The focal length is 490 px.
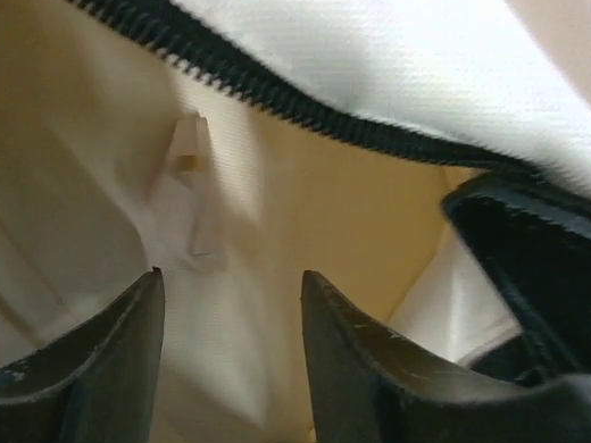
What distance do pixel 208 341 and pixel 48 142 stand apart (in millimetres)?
77

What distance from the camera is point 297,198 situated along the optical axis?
0.541 ft

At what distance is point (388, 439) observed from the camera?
67 mm

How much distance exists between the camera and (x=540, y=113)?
0.229 ft

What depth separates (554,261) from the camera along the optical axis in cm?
8.9

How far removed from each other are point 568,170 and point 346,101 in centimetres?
3.5

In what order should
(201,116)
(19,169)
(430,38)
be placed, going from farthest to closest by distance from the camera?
(201,116) → (19,169) → (430,38)

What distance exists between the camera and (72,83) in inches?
5.16

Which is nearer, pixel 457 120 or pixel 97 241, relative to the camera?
pixel 457 120

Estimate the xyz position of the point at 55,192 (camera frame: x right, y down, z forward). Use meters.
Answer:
(-0.067, -0.008, 0.131)

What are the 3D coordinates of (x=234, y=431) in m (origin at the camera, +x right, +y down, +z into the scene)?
(-0.020, 0.068, 0.159)

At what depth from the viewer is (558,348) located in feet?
0.33

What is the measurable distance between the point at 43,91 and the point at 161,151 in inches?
1.44

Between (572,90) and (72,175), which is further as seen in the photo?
(72,175)

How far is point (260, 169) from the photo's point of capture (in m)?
0.16

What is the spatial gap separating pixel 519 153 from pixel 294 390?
0.12 m

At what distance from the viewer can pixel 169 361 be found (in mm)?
149
